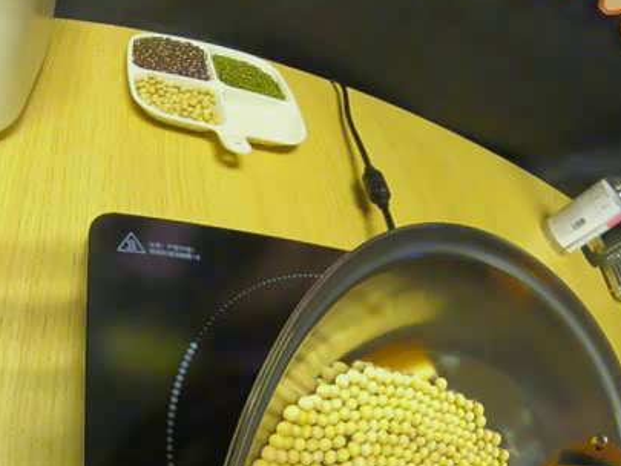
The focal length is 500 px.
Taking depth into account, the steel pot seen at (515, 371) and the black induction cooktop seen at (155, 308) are 21.8 cm apart.
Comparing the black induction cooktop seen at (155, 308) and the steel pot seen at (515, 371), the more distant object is the steel pot.
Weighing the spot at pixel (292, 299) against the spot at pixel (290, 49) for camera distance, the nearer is the spot at pixel (292, 299).
